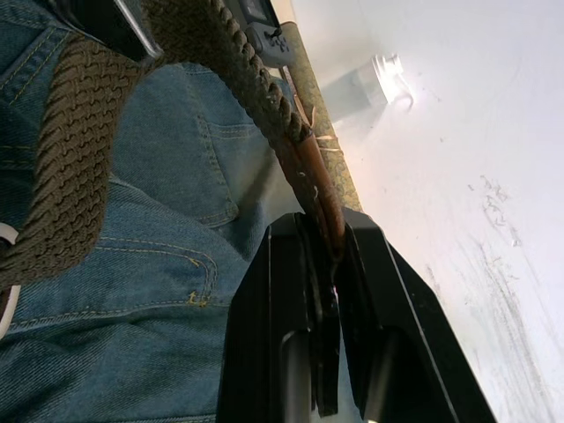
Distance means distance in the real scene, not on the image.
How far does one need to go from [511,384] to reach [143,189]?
22.68 inches

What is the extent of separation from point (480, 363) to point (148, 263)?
1.760ft

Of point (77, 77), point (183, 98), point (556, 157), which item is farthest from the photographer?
point (556, 157)

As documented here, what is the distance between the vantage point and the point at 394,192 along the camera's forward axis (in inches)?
23.52

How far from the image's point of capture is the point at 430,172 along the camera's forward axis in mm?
574

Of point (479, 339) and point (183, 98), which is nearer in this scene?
point (183, 98)

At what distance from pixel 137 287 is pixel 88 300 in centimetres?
2.8

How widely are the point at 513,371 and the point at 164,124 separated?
57.8 cm

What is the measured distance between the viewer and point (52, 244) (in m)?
0.124

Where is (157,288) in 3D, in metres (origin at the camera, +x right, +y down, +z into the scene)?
(-0.074, 0.047, 0.205)

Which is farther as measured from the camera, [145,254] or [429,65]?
[429,65]

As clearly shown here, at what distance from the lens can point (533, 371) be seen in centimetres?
49.0

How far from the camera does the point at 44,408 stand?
0.144m

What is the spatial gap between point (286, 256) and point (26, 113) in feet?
0.608

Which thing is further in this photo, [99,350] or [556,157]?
[556,157]

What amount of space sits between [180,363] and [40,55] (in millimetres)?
196

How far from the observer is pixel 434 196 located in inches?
22.40

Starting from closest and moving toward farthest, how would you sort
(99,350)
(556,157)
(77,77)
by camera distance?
(77,77), (99,350), (556,157)

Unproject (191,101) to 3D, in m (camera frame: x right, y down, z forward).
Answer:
(-0.079, -0.095, 0.303)

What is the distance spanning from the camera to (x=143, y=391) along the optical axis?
0.183 m

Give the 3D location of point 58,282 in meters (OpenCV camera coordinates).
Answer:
(-0.104, 0.034, 0.159)

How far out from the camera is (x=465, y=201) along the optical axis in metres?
0.547

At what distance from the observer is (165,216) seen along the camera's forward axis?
212mm
